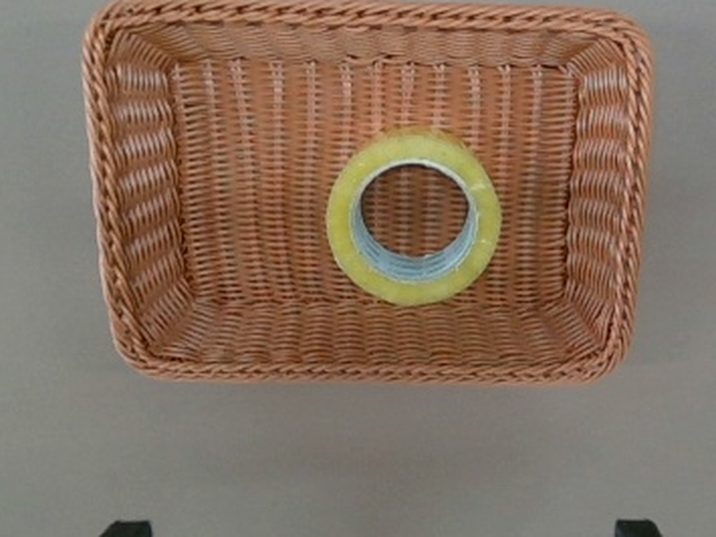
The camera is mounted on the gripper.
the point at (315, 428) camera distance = 610 mm
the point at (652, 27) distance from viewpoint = 505 mm
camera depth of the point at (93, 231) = 571 mm
